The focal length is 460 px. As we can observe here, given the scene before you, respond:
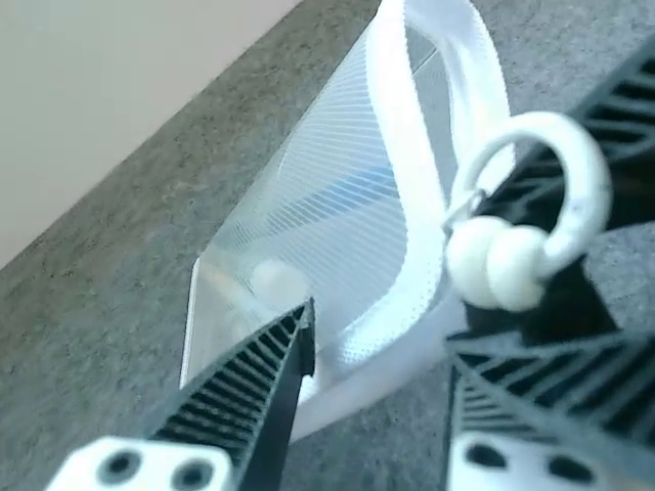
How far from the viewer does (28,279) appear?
1.350 ft

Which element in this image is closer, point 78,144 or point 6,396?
point 6,396

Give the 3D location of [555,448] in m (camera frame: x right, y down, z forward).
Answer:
(0.033, 0.030, 0.068)

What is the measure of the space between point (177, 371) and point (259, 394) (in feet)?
0.717

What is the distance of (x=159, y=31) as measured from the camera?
1.382 feet

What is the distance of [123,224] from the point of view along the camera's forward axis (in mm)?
400

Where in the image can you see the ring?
(521, 239)

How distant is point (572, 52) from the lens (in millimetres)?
308

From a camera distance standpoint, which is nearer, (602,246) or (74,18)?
(602,246)

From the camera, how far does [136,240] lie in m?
0.380

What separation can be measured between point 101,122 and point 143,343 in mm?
225

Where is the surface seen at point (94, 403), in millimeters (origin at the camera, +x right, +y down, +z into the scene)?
(-154, 103, 306)

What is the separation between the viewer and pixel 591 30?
0.312 meters

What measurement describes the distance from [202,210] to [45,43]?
184mm

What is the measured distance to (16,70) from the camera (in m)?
0.366

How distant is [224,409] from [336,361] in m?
0.044

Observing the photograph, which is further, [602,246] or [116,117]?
[116,117]

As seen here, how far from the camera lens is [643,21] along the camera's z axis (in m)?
0.299
